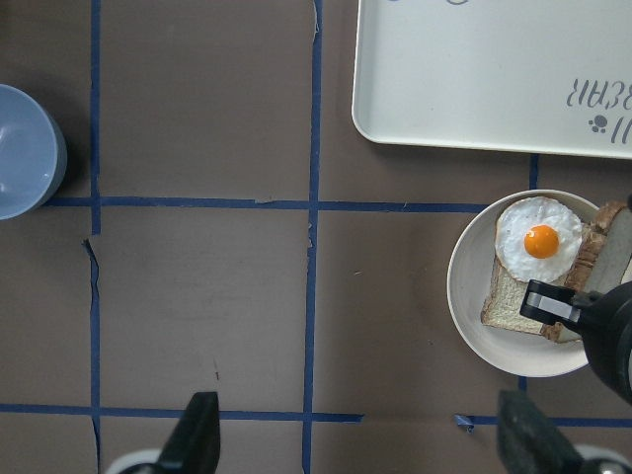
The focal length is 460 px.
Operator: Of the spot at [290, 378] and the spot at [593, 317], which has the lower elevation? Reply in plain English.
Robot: The spot at [290, 378] is lower.
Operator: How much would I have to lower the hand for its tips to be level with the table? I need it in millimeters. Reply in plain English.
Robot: The drop is 352 mm.
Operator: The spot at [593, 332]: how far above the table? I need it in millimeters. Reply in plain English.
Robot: It's 229 mm up.
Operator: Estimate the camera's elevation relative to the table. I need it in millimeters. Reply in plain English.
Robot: The camera is at 509 mm.
